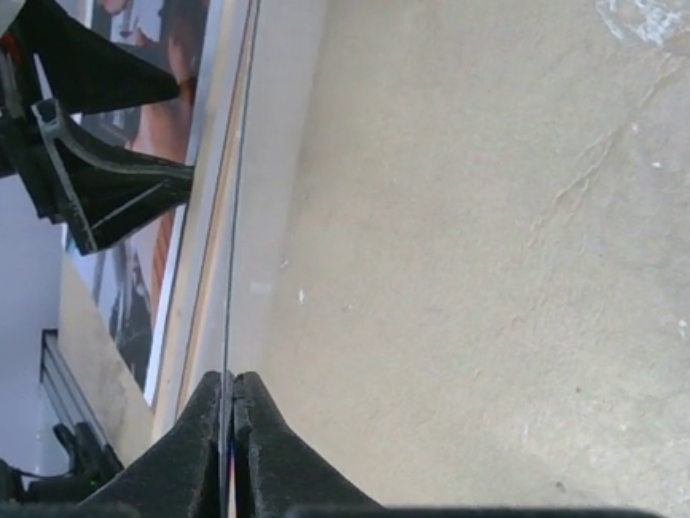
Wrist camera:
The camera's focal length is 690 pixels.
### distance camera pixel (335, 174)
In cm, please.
30.8 cm

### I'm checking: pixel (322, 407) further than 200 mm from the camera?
Yes

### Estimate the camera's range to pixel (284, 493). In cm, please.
8.0 cm

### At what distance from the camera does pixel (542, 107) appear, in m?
0.222 m

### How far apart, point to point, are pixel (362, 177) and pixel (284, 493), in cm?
22.1 cm

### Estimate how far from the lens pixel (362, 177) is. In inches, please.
11.5 in

